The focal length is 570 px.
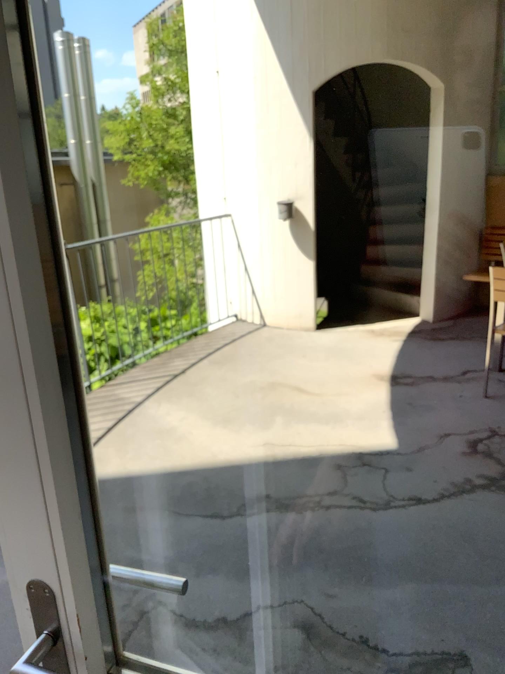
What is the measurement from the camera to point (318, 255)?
7.51 ft

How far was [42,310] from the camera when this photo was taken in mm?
580

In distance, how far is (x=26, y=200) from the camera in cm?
59

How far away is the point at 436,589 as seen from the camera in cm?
126

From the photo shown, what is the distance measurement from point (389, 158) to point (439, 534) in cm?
83

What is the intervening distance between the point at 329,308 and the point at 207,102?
4.62 feet

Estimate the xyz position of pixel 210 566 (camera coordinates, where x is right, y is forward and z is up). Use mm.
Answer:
(-152, 2107, -879)

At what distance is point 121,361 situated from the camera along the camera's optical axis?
1453mm

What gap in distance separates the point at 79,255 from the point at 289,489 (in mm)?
1128

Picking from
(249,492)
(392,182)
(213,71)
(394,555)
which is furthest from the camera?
(249,492)

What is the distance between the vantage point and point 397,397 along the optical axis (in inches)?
44.9

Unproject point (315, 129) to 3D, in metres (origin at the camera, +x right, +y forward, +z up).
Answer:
(0.25, 2.19, 0.77)

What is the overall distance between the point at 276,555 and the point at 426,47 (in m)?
1.75

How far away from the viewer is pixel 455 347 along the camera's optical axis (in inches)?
42.9

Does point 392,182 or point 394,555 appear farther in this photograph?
point 394,555

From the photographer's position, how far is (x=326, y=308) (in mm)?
2295

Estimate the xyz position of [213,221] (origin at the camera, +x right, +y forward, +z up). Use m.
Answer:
(-0.07, 1.03, 0.20)

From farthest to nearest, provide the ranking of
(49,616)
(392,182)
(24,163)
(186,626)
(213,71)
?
(186,626) → (213,71) → (392,182) → (49,616) → (24,163)

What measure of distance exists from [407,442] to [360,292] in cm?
32

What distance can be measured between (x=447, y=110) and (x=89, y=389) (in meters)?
1.04

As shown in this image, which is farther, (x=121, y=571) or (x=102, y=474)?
(x=121, y=571)

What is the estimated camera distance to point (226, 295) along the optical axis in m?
1.09

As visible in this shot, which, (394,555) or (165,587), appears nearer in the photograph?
(394,555)
